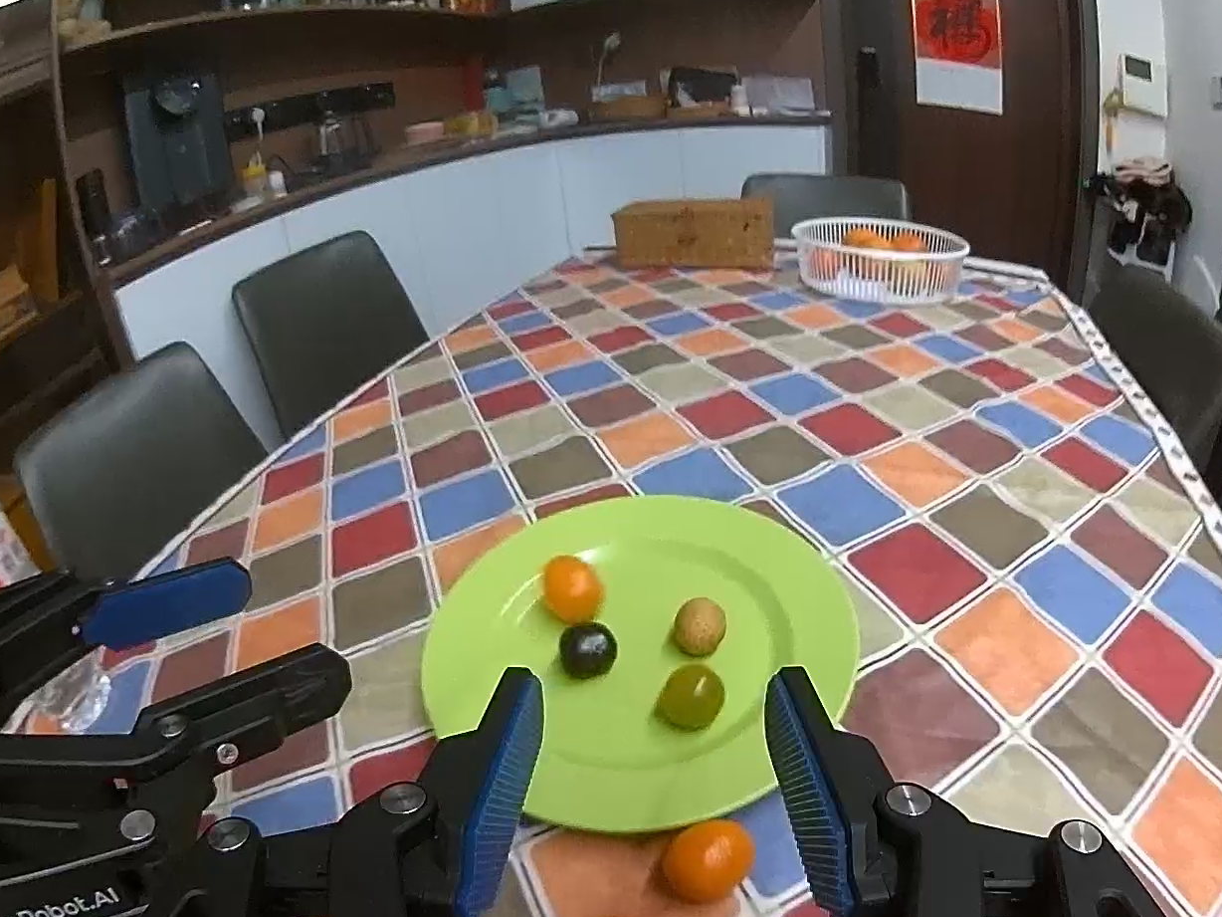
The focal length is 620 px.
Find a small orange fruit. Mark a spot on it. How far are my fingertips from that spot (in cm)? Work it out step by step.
Where the fingertips would meet: pixel (659, 685), depth ≈ 12.9 cm
Small orange fruit: pixel (573, 585), depth ≈ 31.9 cm
Forward = object depth - fingertip depth = 31.9 - 12.9 = 19.0 cm
Right of the fingertips ≈ -4.3 cm
Down from the fingertips ≈ 0.0 cm
Distance = √(forward² + right² + down²) = √(19.0² + (-4.3)² + 0.0²) = 19.5 cm
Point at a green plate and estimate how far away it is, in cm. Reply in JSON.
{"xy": [626, 778], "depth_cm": 24.2}
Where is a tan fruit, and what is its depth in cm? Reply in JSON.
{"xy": [701, 625], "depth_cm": 29.3}
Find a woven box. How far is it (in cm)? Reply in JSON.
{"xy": [693, 232], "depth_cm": 88.6}
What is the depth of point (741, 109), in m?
1.705
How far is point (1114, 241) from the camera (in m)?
1.447
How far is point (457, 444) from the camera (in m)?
0.515
